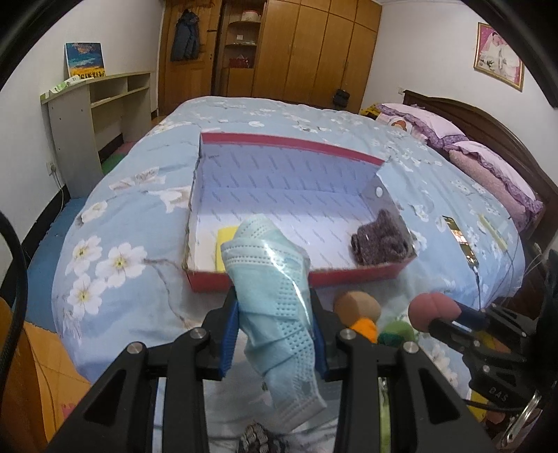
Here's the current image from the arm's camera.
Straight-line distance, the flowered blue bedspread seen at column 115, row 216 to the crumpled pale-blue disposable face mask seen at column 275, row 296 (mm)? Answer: ~272mm.
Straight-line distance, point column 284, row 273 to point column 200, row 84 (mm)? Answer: ~3386mm.
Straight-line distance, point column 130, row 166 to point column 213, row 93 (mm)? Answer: ~3087mm.
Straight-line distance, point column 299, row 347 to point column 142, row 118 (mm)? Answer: ~2347mm.
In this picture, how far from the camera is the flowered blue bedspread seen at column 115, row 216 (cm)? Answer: ~24.5cm.
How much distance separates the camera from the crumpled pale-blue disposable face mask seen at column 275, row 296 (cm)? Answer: ~9.9cm.
